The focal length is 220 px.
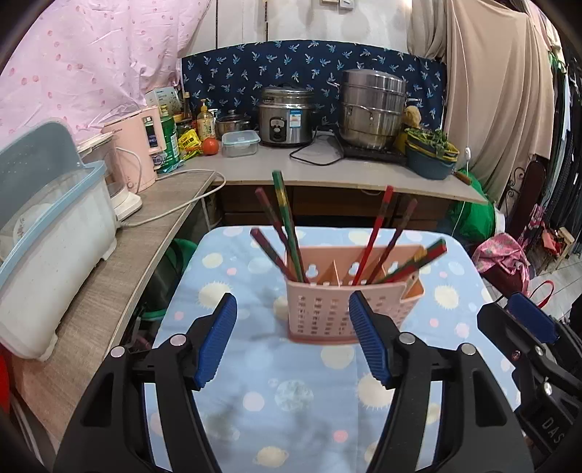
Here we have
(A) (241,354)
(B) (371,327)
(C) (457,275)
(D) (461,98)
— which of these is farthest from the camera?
(D) (461,98)

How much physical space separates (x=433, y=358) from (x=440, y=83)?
1368 millimetres

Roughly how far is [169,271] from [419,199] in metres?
0.96

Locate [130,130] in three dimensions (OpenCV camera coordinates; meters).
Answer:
(-0.463, -0.302, 0.467)

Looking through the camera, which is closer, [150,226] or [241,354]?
[241,354]

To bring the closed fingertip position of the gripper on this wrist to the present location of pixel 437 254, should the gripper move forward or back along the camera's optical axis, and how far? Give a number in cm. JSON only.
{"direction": "forward", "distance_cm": 4.2}

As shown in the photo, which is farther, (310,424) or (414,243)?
(414,243)

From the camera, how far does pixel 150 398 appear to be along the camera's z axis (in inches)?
8.65

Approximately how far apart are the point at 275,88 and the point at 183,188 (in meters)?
0.56

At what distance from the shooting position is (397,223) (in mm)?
929

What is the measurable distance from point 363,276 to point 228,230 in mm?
358

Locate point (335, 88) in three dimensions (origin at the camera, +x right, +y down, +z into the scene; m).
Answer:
(0.227, -0.763, 0.959)

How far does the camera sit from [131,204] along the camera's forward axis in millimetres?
469

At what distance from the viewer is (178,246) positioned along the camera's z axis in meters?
0.67

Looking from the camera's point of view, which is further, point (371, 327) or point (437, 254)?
point (437, 254)

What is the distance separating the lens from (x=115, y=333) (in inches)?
9.30

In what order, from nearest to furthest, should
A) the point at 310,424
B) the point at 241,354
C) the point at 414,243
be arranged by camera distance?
the point at 310,424
the point at 241,354
the point at 414,243

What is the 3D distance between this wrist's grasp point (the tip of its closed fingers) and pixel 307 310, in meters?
0.14

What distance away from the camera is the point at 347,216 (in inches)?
36.55

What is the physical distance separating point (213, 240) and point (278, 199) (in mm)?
323

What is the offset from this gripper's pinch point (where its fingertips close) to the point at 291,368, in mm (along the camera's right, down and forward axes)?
(1, 157, 153)

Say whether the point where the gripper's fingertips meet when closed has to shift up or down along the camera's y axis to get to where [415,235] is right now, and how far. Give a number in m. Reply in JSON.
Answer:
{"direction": "up", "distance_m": 0.035}

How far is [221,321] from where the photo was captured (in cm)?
9.0

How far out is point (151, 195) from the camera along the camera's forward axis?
0.55 m

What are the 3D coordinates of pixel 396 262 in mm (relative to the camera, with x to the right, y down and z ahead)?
(150, 38, 293)

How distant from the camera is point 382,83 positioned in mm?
629

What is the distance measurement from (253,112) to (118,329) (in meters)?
1.17
